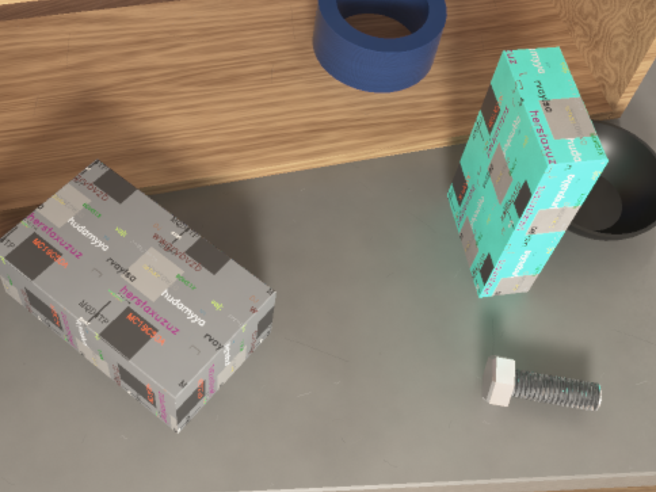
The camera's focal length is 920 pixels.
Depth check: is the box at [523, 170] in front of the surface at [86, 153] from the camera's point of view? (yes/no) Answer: yes
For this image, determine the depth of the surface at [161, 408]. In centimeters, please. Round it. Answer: about 58 cm
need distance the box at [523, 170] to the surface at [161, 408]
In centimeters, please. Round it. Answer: about 27 cm
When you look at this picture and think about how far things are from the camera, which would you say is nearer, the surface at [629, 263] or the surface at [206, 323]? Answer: the surface at [206, 323]
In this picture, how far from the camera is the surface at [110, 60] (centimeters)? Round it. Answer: about 74 cm
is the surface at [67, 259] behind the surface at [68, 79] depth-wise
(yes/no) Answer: no
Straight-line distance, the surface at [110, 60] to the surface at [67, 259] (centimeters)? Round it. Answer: about 22 cm
